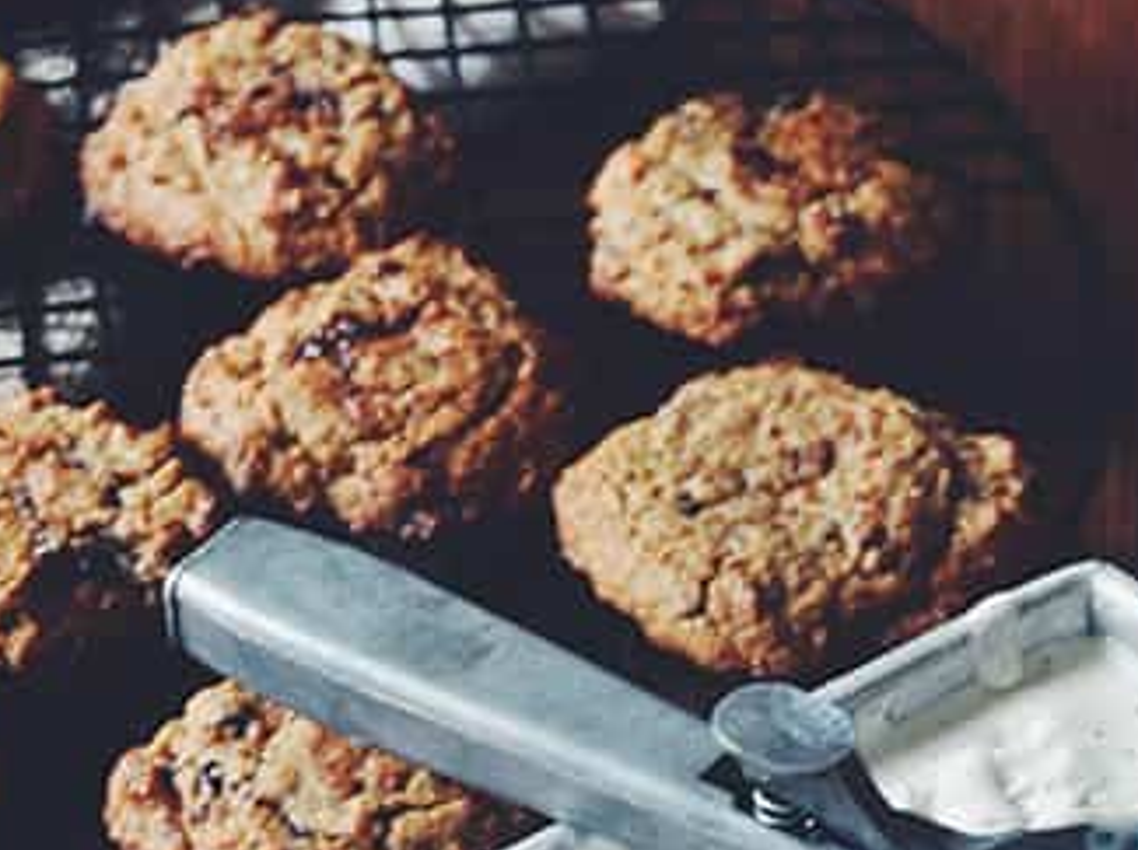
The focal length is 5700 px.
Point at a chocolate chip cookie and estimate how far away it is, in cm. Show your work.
Position in the image: (789, 519)
Edges: (558, 529), (1034, 505)
Size in pixels = √((1034 - 558)² + (529 - 505)²) = 477 px
Actual size ≈ 8.2 cm
Depth = focal length × actual size / size in pixels = 5700 × 8.2 / 477 = 98.0 cm
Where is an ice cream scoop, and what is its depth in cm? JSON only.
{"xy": [810, 841], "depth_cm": 83.4}
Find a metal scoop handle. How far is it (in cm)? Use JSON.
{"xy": [547, 732], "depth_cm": 85.7}
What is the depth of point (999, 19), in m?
1.12
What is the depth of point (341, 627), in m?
0.90
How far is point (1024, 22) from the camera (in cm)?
112.5
